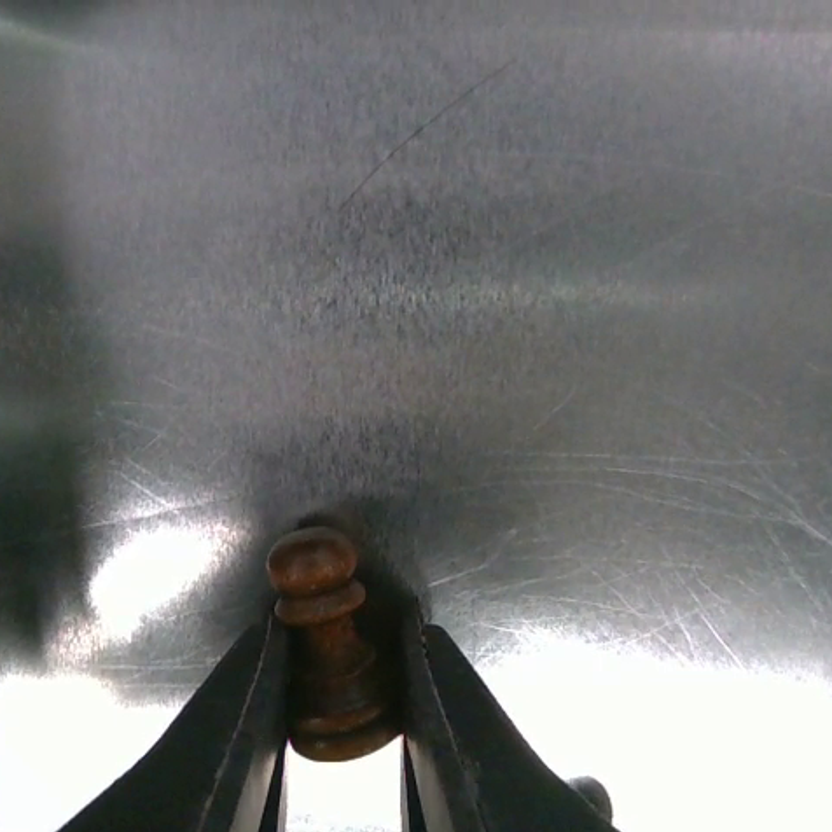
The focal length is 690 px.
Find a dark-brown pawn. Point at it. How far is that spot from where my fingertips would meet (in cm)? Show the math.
Where the fingertips would meet: at (347, 660), depth ~ 9.6 cm
Dark-brown pawn: at (338, 708), depth ~ 8.7 cm
Ahead = object depth - fingertip depth = 8.7 - 9.6 = -0.9 cm
Right of the fingertips ~ -0.1 cm
Down from the fingertips ~ 0.3 cm
Distance = sqrt(ahead**2 + right**2 + down**2) = sqrt((-0.9)**2 + (-0.1)**2 + 0.3**2) = 1.0 cm
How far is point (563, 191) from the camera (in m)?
0.086
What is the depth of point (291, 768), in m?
0.103
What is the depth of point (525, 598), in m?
0.097
